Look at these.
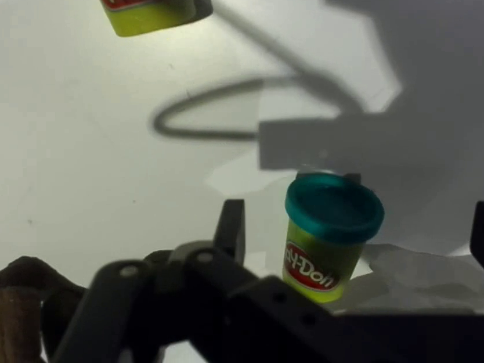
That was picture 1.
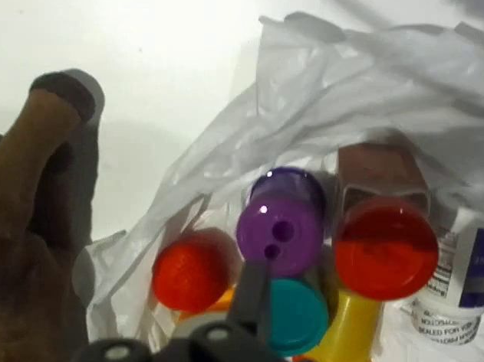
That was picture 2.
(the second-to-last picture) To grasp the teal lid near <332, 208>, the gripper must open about 5 cm.
